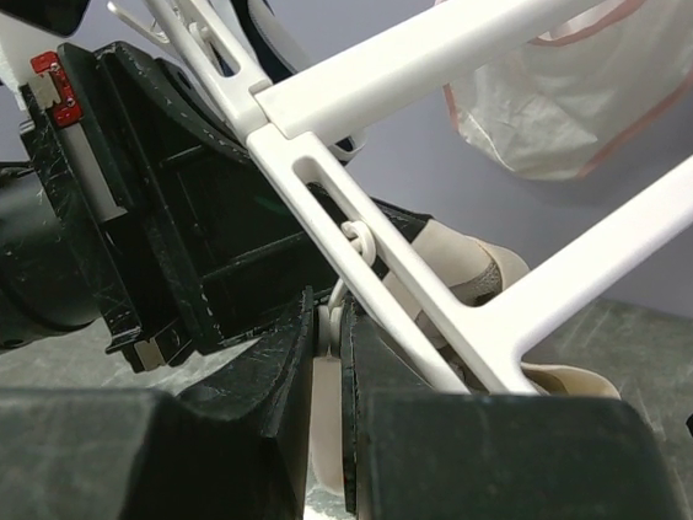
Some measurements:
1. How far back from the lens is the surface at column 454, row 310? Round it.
About 0.12 meters
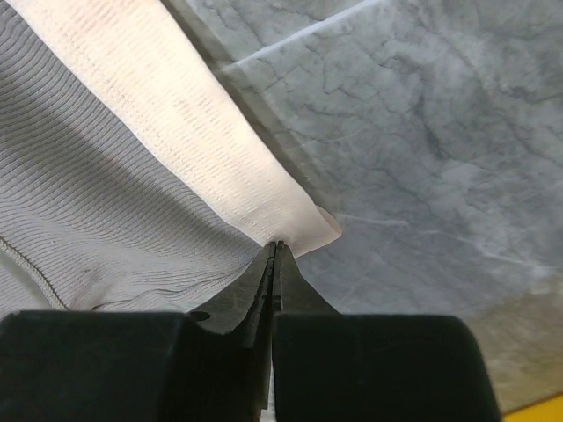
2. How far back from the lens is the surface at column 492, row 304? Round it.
About 0.17 meters
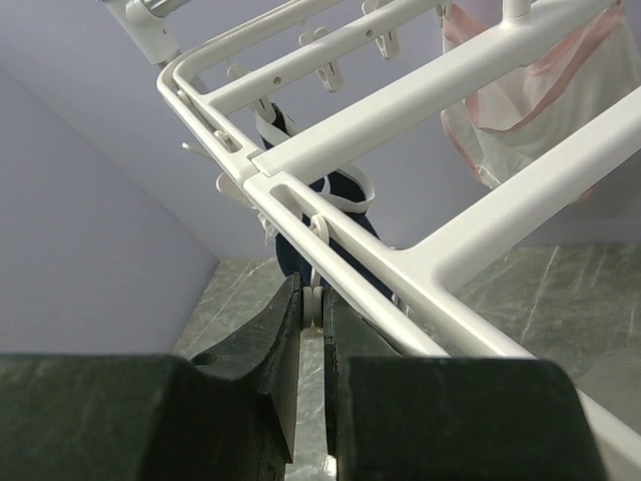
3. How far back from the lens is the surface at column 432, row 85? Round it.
About 0.19 meters
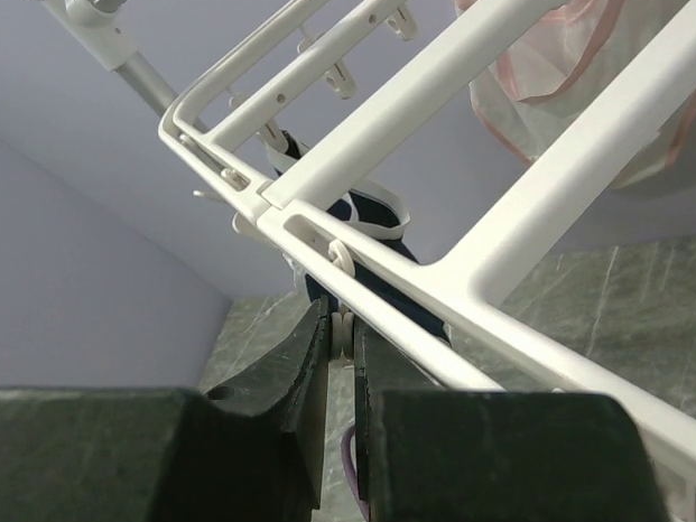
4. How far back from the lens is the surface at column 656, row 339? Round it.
About 0.48 meters
